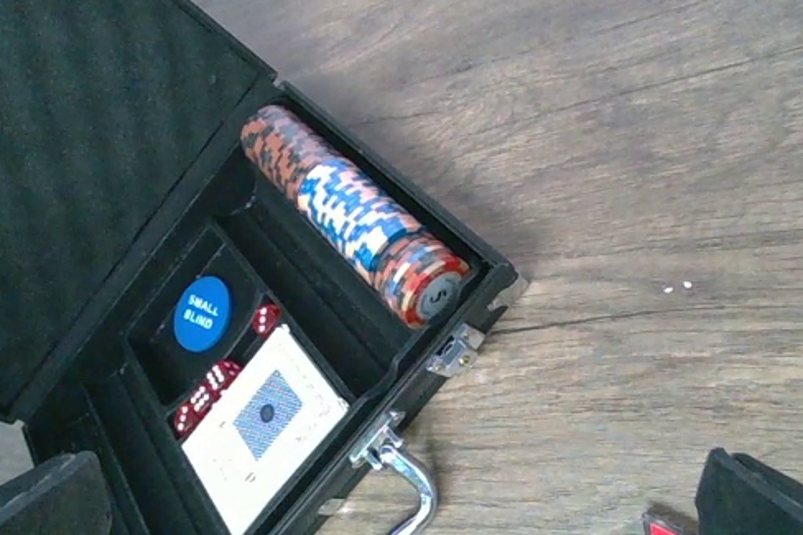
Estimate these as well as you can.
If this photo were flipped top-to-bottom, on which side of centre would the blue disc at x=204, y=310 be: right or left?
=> Left
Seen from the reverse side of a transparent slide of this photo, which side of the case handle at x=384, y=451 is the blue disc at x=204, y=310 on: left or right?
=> Right
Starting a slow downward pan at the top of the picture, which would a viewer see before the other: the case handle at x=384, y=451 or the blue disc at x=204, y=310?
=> The blue disc
